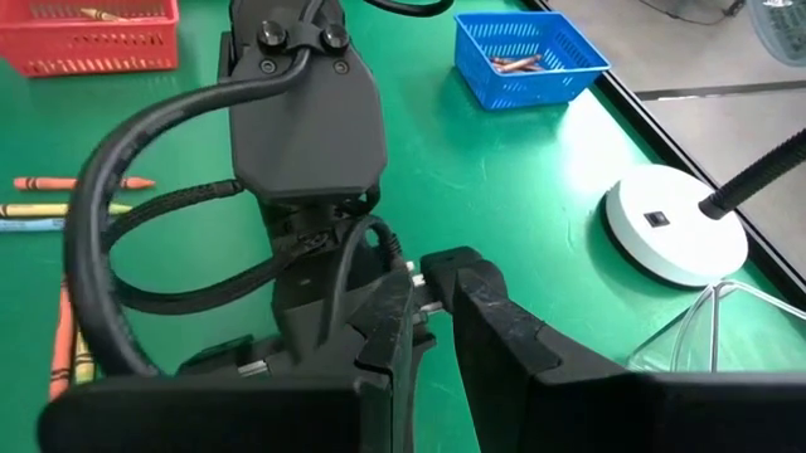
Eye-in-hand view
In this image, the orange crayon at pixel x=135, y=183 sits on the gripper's left.
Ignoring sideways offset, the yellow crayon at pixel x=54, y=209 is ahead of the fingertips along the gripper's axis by 18.2 cm.
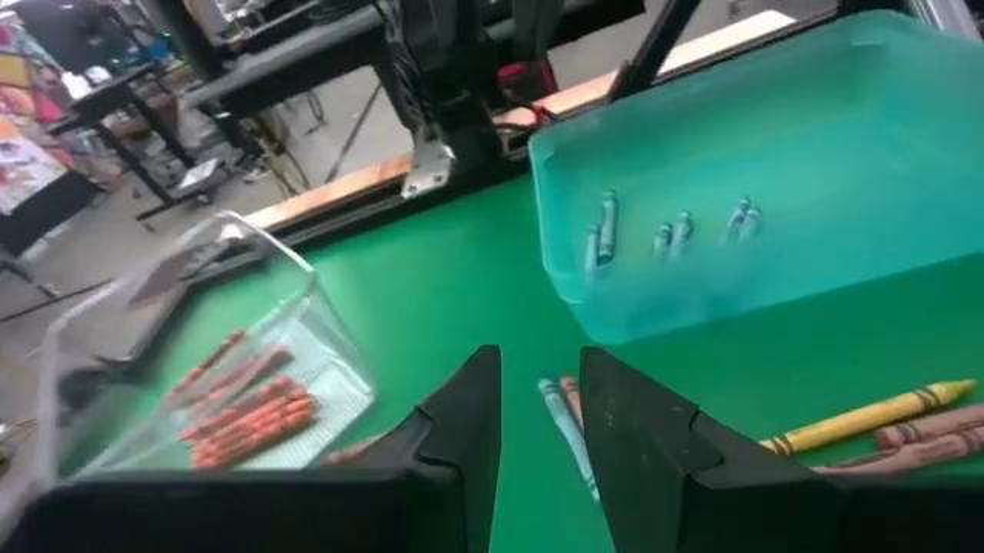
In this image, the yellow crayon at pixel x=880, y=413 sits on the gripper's right.
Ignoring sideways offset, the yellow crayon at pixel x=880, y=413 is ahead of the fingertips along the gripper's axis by 7.7 cm.
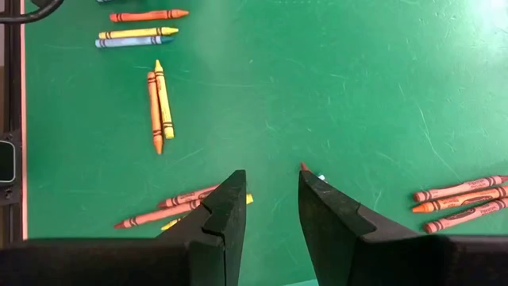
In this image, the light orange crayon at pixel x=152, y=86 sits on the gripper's left.
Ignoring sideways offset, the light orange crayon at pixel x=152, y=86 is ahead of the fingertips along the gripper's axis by 18.8 cm.
